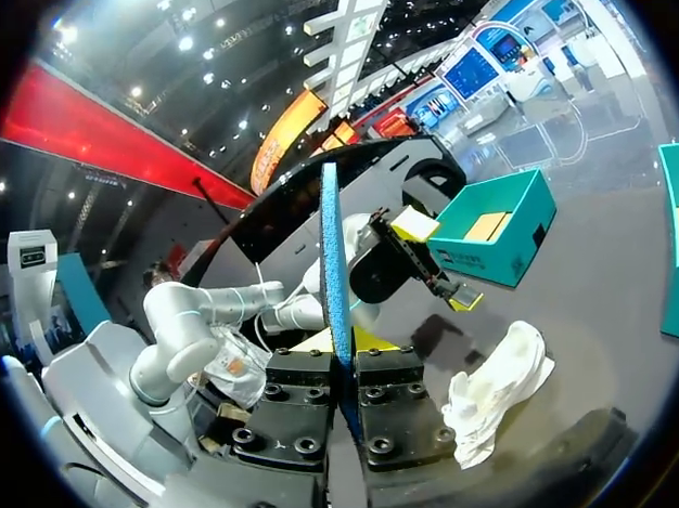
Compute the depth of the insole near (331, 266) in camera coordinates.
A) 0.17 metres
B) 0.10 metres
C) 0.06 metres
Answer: B) 0.10 metres
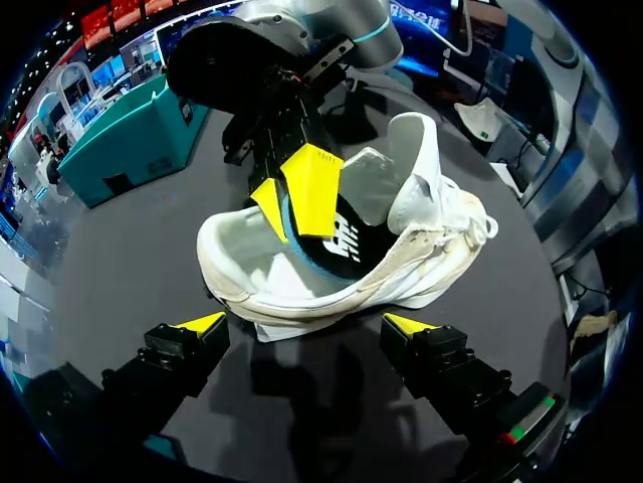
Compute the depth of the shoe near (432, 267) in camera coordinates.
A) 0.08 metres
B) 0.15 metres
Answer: B) 0.15 metres
